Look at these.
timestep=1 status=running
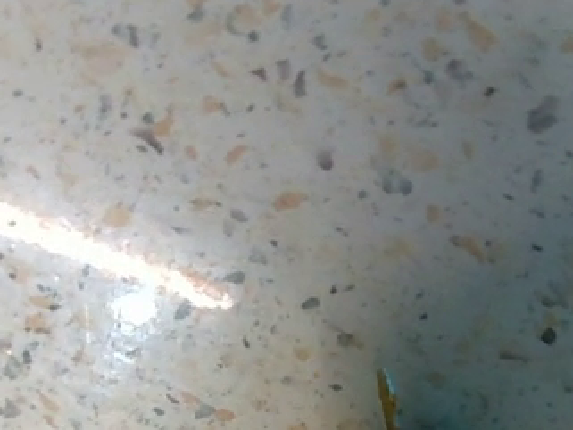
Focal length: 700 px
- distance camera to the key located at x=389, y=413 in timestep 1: 4 in
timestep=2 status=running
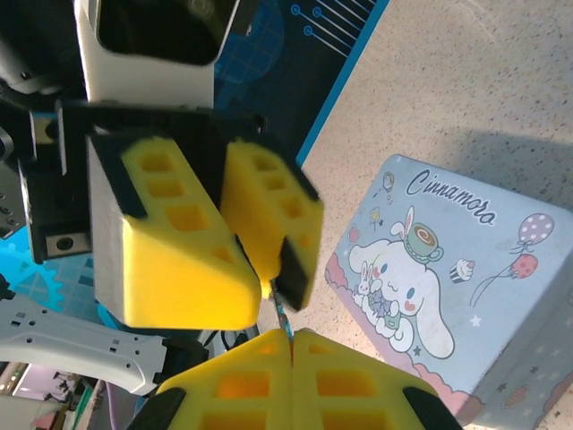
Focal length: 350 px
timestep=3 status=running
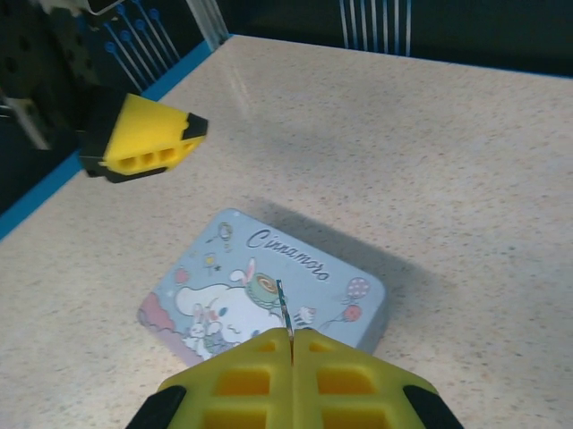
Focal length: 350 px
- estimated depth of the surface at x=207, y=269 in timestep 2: 3 in
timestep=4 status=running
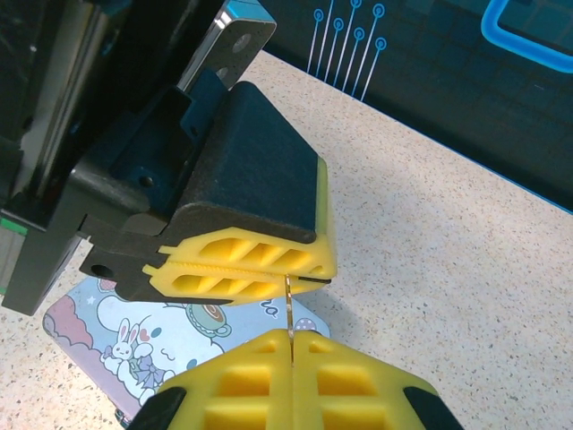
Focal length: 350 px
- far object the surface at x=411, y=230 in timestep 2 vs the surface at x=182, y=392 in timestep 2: the surface at x=411, y=230 in timestep 2
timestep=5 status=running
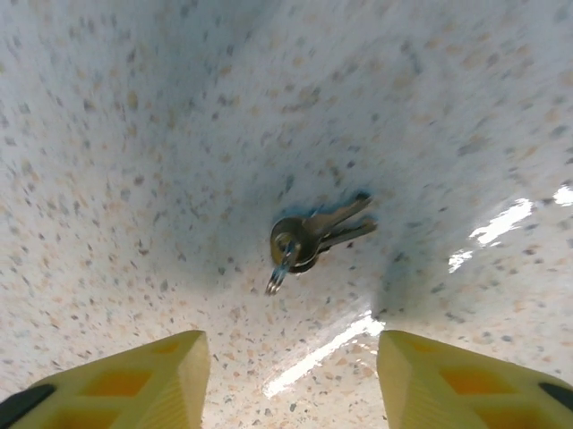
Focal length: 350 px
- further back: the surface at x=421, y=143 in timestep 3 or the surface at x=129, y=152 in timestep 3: the surface at x=421, y=143 in timestep 3
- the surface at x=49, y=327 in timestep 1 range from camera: 4 in
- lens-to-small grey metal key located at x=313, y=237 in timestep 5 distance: 4 in
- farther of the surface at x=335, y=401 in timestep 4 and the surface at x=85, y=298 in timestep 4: the surface at x=85, y=298 in timestep 4
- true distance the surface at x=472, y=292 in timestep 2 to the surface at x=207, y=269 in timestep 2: 6 in
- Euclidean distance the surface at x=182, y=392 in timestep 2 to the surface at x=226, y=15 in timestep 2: 5 in
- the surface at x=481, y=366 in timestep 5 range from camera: 3 in
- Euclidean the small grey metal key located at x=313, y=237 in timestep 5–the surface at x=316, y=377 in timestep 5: 2 in
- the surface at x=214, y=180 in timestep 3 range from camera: 19 in
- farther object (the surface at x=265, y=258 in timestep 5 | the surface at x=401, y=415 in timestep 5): the surface at x=265, y=258 in timestep 5
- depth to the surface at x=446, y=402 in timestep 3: 10 in
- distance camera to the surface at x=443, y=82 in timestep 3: 19 in
